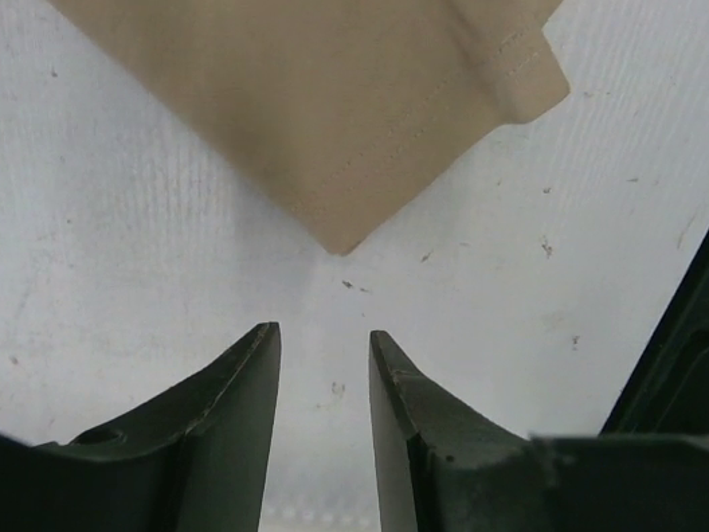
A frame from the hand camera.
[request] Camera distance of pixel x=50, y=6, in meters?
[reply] ~0.148 m
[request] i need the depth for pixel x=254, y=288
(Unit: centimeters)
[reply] ~20.0 cm
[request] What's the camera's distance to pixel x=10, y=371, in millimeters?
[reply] ~203 mm
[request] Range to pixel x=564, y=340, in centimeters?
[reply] ~23.2 cm
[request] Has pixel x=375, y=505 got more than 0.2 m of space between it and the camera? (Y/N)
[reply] Y
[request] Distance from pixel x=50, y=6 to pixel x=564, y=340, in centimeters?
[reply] ~22.4 cm
